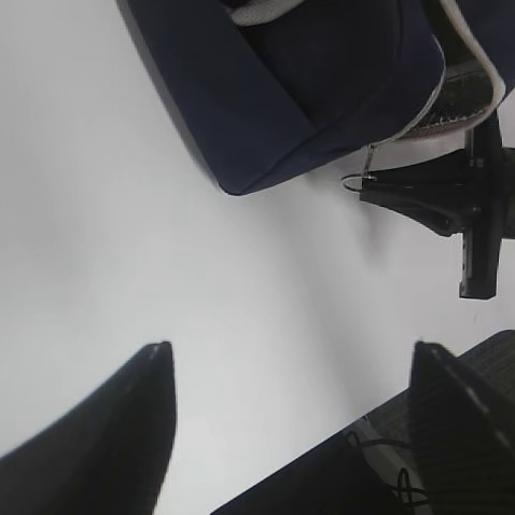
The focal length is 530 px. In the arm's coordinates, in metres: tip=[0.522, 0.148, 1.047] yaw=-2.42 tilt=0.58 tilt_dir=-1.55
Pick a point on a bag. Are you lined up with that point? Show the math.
Bag: pixel (296, 97)
Where the gripper would land: (126, 307)
Gap right in the picture ≈ 0.074 m
Gap up in the picture ≈ 0.124 m
Picture right, in the arm's axes = (cos(yaw), sin(yaw)) = (cos(-2.42), sin(-2.42)) = (-0.751, -0.661)
Picture up, in the arm's axes = (-sin(yaw), cos(yaw)) = (0.661, -0.751)
Move = gap right × picture right + gap up × picture up = 0.074 × (-0.751, -0.661) + 0.124 × (0.661, -0.751) = (0.026, -0.142) m
Goal = tip + move = (0.522, 0.148) + (0.026, -0.142) = (0.548, 0.006) m
Distance to move = √(0.026² + (-0.142)²) = 0.144 m
Lined up (within 0.02 m)? 0.144 ≥ 0.02, so no
